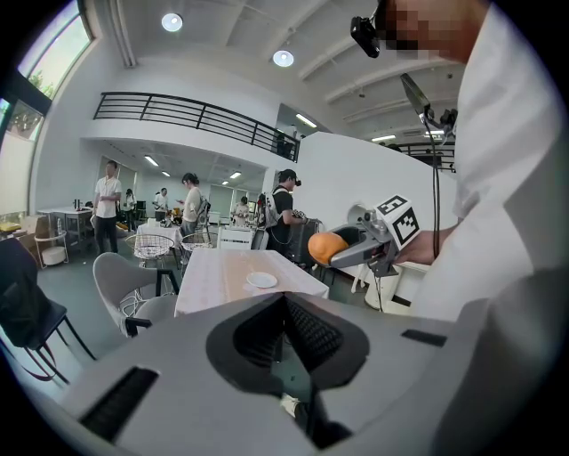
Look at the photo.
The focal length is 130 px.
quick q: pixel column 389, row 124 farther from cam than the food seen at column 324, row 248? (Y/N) Y
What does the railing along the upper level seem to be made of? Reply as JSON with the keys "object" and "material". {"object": "railing", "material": "metal"}
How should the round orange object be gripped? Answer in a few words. Gently, around its sides, without squeezing hard.
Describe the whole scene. This is a wide, fisheye view of a bright, high-ceilinged room with white walls and an upper level behind a black railing. A person close by on the right holds a gripper device with black-and-white markers near a round orange item, beside a table with a small white dish on it. Several other people are standing around tables and chairs in the background.
